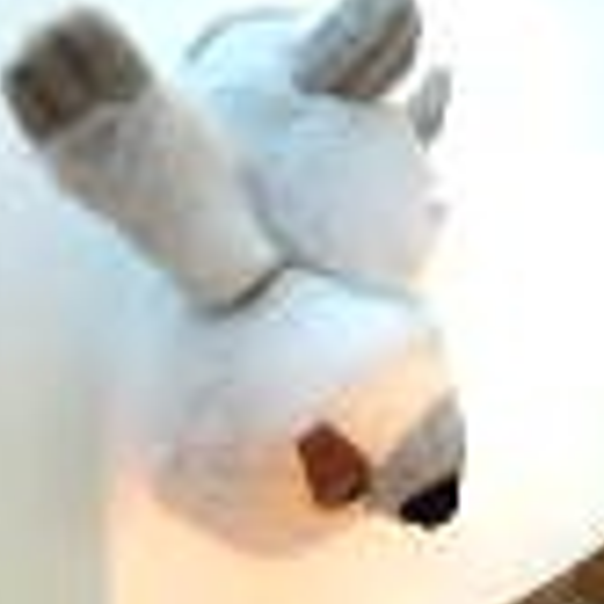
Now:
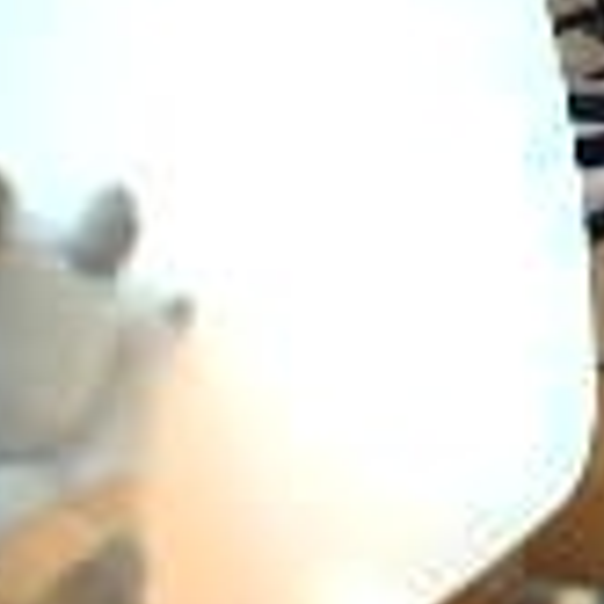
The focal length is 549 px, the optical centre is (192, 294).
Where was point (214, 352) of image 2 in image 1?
[442, 267]
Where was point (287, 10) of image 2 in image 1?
out of view
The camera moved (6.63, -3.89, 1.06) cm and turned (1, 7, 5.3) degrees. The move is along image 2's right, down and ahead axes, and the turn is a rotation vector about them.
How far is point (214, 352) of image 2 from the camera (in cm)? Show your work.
Same point in image 1: (442, 267)
Lens distortion: too large to triangulate
Estimated depth ≈ 21.5 cm
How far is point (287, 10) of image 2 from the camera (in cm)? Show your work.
Same point in image 1: out of view, so can't triangulate
Estimated depth ≈ 23.7 cm
